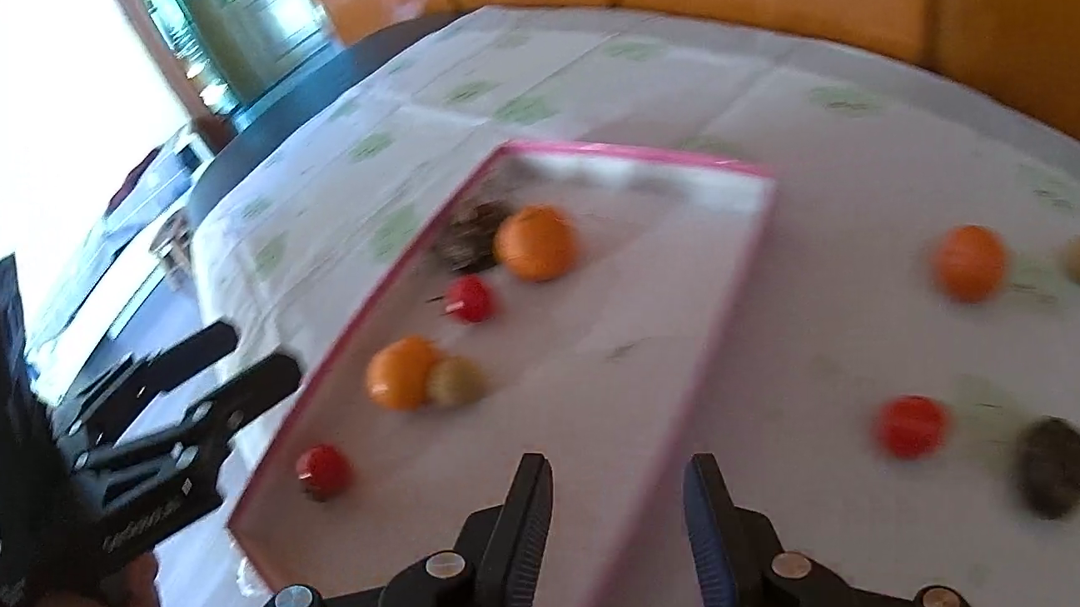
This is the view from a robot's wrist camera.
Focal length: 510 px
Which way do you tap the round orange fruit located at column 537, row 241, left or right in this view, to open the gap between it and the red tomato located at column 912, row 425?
left
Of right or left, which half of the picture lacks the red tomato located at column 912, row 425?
left
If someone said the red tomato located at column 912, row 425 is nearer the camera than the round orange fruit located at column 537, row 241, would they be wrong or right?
right
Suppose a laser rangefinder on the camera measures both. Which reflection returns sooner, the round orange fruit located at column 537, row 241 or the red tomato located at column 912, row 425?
the red tomato
